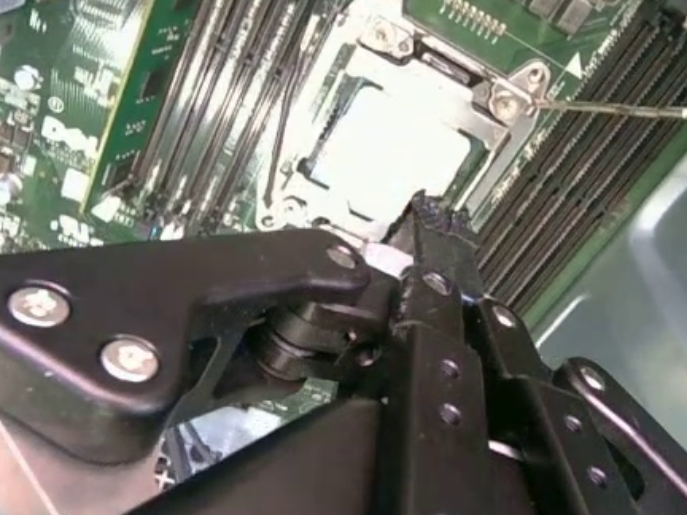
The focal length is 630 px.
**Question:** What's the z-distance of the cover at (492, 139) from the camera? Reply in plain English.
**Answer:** I'd estimate 8.3 inches.

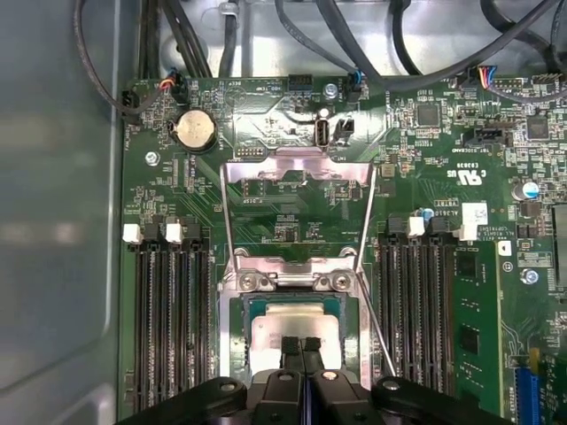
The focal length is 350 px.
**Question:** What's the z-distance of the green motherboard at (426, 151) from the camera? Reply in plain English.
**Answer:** I'd estimate 7.3 inches.

